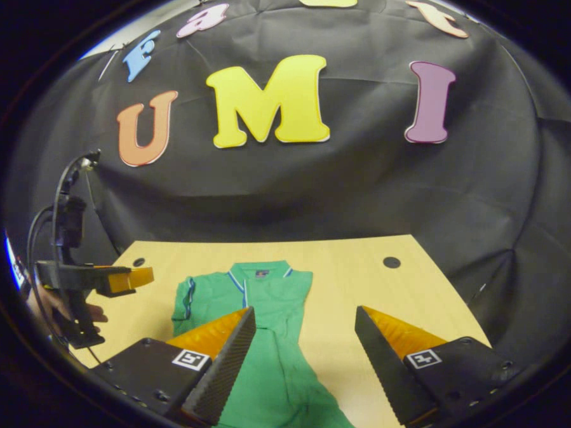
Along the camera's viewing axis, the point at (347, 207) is 60.7 centimetres out.
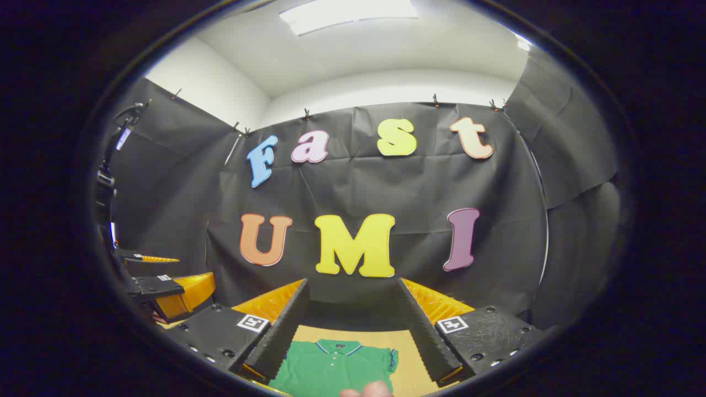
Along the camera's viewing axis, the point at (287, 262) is 75.6 centimetres out.
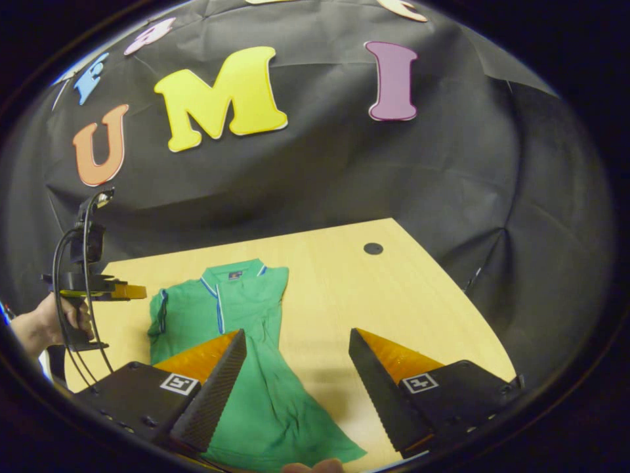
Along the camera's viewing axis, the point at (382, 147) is 52.5 centimetres out.
